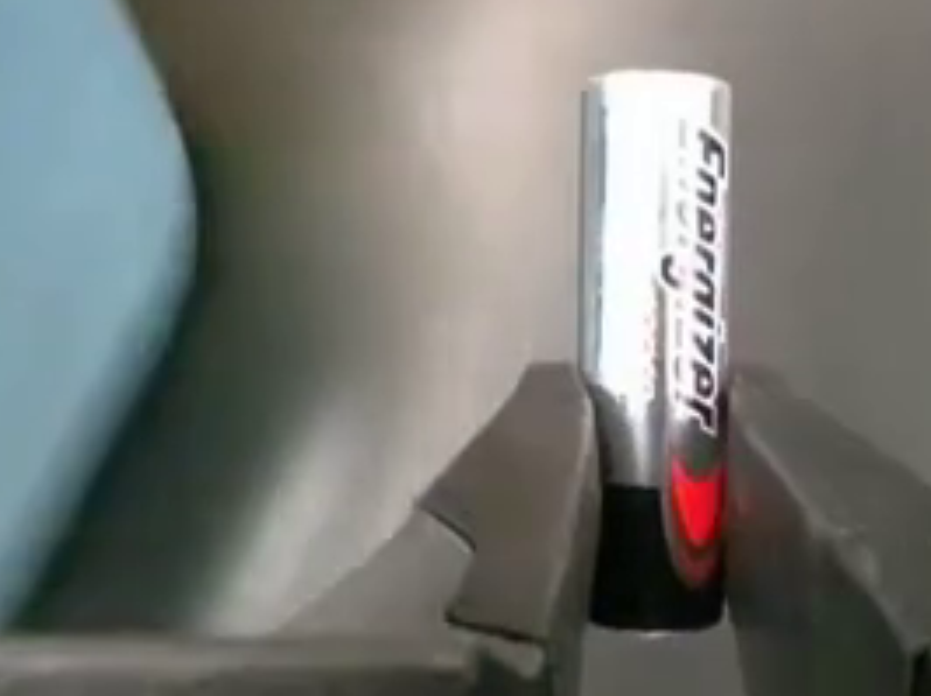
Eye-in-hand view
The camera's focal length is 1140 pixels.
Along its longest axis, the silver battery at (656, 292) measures 5 cm.
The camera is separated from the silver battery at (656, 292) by 10 cm.
